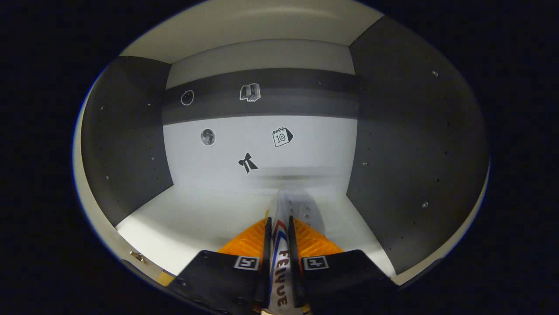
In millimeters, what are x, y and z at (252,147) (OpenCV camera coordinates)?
(-58, -32, 279)

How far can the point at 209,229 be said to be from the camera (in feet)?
0.620

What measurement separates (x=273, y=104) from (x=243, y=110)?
2.44 inches

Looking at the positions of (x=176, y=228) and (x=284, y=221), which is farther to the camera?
(x=176, y=228)

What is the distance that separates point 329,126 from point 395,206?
0.204m

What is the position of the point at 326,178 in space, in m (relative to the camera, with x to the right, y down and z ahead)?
(0.104, 0.044, 0.298)

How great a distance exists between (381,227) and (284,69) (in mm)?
363

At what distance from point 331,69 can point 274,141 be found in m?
0.215

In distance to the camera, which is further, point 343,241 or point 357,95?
point 357,95

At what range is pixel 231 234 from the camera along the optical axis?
0.188 meters

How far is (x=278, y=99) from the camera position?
24.5 centimetres

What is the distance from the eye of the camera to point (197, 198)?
11.14 inches

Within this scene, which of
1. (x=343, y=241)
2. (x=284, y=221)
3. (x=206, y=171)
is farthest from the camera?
(x=206, y=171)

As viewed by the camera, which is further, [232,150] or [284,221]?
[232,150]

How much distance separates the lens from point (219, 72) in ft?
0.733

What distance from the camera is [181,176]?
0.310 metres

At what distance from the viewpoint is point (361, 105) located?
0.736 ft

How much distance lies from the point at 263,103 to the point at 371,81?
213 mm

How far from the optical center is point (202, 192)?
31.4 centimetres

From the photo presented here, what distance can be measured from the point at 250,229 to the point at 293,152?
0.196 meters

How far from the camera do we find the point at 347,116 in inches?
9.84

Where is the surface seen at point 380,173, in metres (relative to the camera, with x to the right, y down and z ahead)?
(0.160, 0.023, 0.182)

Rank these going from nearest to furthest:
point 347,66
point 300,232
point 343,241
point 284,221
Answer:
point 300,232 → point 284,221 → point 343,241 → point 347,66
